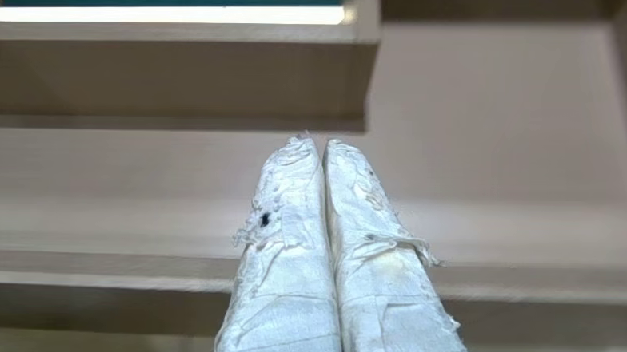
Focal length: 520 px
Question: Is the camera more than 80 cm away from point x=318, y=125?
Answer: no

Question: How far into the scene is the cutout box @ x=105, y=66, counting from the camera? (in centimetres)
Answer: 41.5 cm

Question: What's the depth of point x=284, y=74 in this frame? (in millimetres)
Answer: 427 mm

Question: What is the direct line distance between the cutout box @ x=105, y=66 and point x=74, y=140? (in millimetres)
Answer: 103 mm

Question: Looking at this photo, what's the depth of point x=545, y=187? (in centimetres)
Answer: 47.8 cm

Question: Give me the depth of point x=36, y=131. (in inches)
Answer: 19.0 in

